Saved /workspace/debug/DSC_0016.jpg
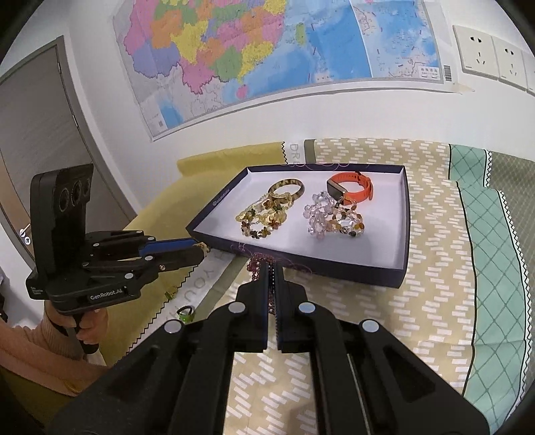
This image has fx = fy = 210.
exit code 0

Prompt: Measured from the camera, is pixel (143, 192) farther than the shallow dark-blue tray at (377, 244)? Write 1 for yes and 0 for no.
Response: 1

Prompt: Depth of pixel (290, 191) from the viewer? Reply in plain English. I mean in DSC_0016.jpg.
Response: The camera sees pixel (290, 191) at a depth of 34.5 centimeters.

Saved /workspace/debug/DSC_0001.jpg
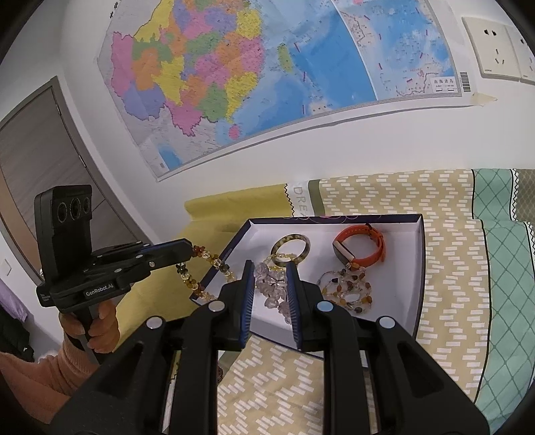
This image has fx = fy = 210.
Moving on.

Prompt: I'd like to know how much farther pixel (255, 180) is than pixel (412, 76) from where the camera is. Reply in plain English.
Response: Pixel (255, 180) is more remote from the camera than pixel (412, 76) by 29.0 centimeters.

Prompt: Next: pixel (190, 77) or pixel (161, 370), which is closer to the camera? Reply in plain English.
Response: Weighing pixel (190, 77) against pixel (161, 370) for camera distance, the nearer is pixel (161, 370).

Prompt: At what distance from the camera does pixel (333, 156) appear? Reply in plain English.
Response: From where the picture was taken, pixel (333, 156) is about 32.6 centimeters away.

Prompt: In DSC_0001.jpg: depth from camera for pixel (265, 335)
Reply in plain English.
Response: The distance from the camera to pixel (265, 335) is 19.7 centimeters.

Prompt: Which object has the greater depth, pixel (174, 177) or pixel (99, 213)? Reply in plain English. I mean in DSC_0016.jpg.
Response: Checking pixel (174, 177) against pixel (99, 213), the farther from the camera turns out to be pixel (99, 213).

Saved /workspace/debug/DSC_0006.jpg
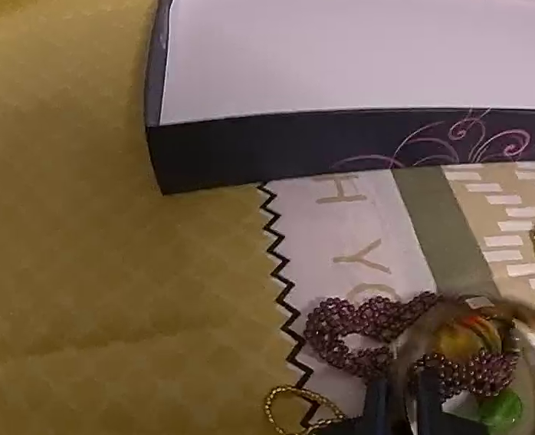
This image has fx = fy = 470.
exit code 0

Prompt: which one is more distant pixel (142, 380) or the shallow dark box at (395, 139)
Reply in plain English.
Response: Of the two, pixel (142, 380) and the shallow dark box at (395, 139), the farther is the shallow dark box at (395, 139).

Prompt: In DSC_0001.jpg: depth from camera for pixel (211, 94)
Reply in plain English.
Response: Looking through the camera, pixel (211, 94) is about 35.0 centimeters away.

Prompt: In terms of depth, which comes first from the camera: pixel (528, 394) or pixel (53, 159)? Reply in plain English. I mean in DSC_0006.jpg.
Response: The nearer to the camera, of pixel (528, 394) and pixel (53, 159), is pixel (528, 394).

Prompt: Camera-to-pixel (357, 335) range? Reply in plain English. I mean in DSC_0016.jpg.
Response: Measured from the camera, pixel (357, 335) is 6.6 centimeters away.

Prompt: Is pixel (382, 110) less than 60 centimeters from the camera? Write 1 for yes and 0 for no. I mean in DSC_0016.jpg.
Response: 1

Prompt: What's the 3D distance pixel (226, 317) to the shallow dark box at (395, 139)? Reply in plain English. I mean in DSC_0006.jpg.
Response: The 3D distance between pixel (226, 317) and the shallow dark box at (395, 139) comes to 8.8 centimeters.

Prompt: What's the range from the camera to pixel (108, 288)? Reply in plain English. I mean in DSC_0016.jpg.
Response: The estimated depth of pixel (108, 288) from the camera is 10.2 centimeters.

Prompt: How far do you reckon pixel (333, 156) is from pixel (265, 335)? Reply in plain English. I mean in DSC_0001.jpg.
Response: The real-world distance between pixel (333, 156) and pixel (265, 335) is approximately 28.6 centimeters.

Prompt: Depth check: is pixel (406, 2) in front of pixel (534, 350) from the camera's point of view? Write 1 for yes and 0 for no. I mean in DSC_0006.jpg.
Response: 0

